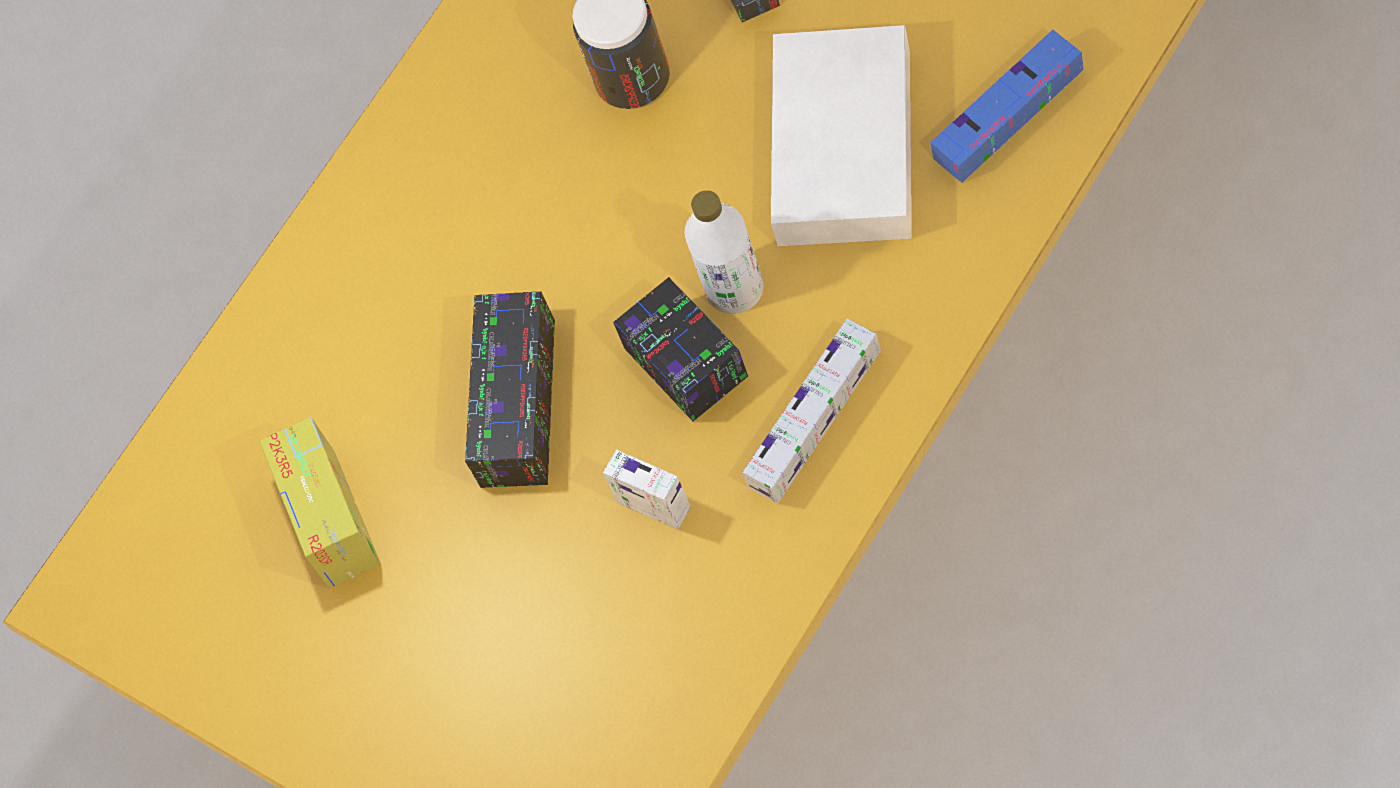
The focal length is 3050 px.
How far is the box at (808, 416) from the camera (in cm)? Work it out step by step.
Actual span: about 21.0 cm
Edge pixels: (757, 492), (867, 329)
Span in the image = sqrt((867 - 757)^2 + (492 - 329)^2) = 197 px
Depth = focal length * actual span / span in the image = 3050 * 21.0 / 197 = 325.1 cm
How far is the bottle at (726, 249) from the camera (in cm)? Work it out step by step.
Actual span: about 6.1 cm
Edge pixels: (694, 261), (750, 242)
Span in the image = sqrt((750 - 694)^2 + (261 - 242)^2) = 59 px
Depth = focal length * actual span / span in the image = 3050 * 6.1 / 59 = 315.3 cm
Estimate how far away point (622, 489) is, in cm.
314.2
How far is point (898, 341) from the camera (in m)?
3.22
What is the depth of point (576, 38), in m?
3.30
